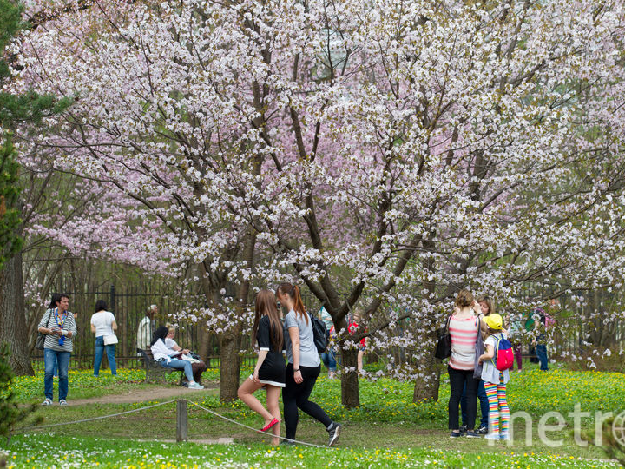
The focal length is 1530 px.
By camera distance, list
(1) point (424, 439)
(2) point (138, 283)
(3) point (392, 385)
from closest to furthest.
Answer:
(1) point (424, 439) < (3) point (392, 385) < (2) point (138, 283)

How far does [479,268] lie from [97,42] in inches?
242

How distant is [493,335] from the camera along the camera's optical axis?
55.3 feet

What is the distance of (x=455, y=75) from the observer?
60.8ft

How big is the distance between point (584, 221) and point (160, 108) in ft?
19.3

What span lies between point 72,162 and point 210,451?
6.51m

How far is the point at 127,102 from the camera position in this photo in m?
19.8

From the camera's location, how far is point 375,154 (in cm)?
2241

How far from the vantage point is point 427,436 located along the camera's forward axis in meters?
17.8

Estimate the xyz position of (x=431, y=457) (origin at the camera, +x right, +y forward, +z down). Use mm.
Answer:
(1072, 13775, 2000)

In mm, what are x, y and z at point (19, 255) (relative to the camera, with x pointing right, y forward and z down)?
(-6244, 32608, 453)

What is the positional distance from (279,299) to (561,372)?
21155mm

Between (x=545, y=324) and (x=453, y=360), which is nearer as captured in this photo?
(x=453, y=360)

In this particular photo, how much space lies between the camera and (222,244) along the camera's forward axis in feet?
64.8

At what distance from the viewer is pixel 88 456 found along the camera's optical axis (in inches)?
511

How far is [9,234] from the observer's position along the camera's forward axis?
531 inches

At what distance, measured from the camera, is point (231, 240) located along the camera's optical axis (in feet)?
70.3

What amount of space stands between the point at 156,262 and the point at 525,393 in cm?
1272

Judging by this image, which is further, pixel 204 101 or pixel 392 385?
pixel 392 385

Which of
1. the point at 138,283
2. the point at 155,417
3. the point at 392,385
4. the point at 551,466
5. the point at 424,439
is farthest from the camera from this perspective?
the point at 138,283

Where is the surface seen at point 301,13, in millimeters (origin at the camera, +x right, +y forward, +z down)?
(-134, 18859, -2719)

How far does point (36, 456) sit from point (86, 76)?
27.1 feet

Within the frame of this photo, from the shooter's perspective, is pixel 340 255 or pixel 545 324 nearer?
pixel 340 255
